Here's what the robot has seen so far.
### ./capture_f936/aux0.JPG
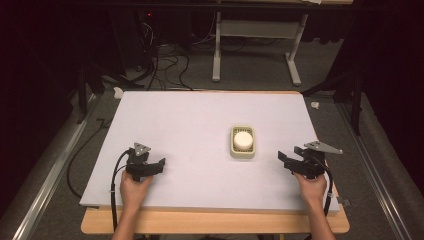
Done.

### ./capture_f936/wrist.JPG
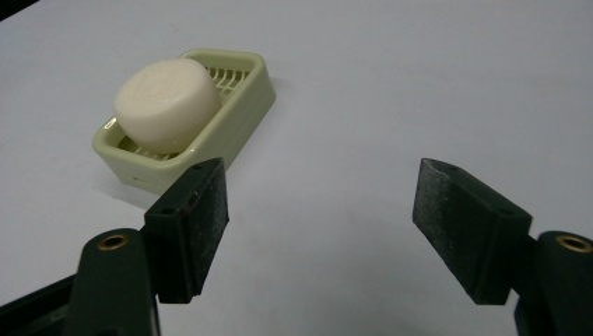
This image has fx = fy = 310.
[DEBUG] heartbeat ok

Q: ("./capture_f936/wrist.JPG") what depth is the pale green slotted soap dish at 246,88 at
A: 20.9 cm.
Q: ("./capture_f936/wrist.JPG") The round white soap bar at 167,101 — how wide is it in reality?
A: 6.3 cm.
